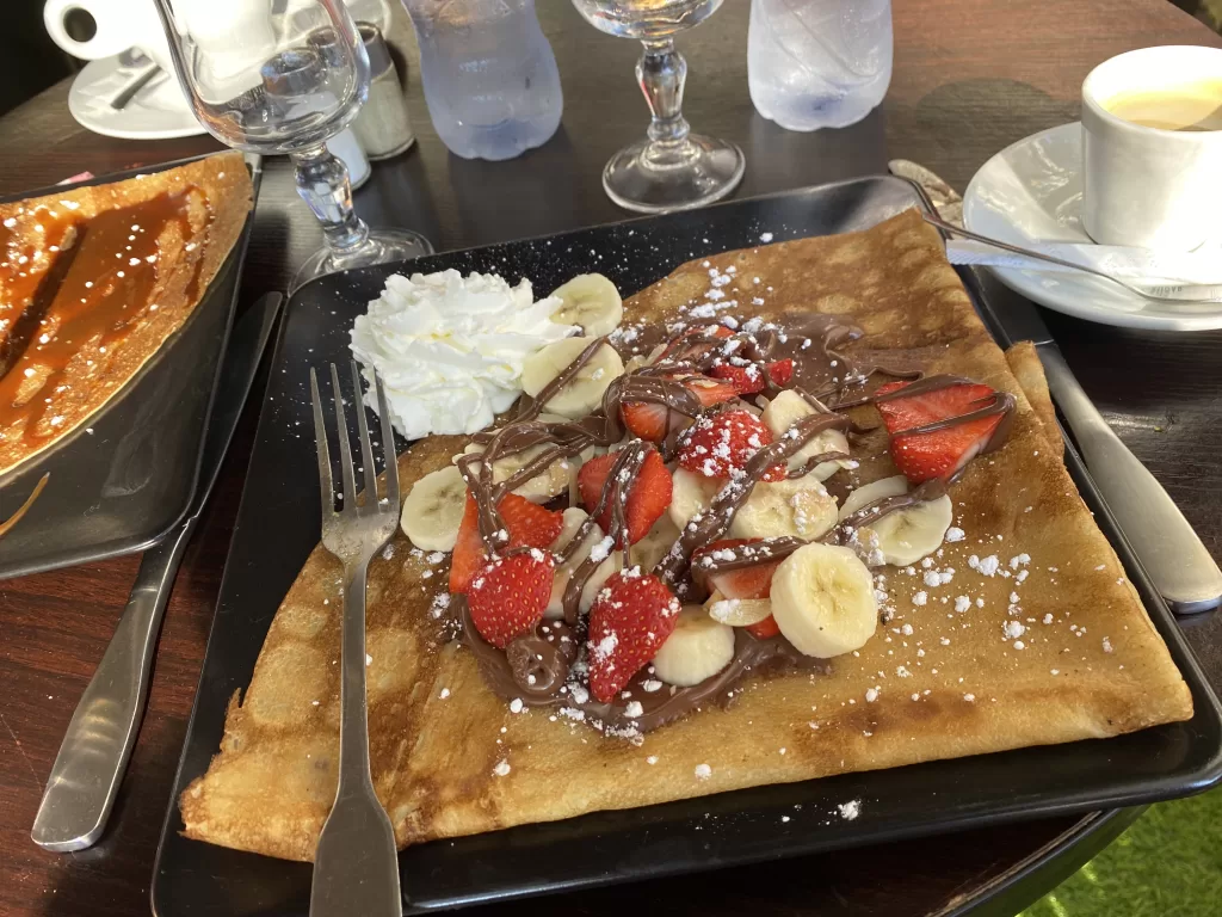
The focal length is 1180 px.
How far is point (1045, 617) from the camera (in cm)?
31.5
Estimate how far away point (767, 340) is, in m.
0.398
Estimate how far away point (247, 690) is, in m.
0.351
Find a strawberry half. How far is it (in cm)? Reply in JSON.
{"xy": [936, 442], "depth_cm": 34.8}
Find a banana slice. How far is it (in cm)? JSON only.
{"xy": [785, 510], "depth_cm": 33.9}
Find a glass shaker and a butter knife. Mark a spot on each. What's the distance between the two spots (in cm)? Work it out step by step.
Glass shaker: pixel (382, 102), depth ≈ 56.6 cm
Butter knife: pixel (139, 629), depth ≈ 37.7 cm
Difference in the image plane ≈ 23.0 cm
Depth difference = 56.6 - 37.7 = 18.9 cm
Distance = √(difference in the image plane² + depth difference²) = √(23.0² + 18.9²) = 29.8 cm
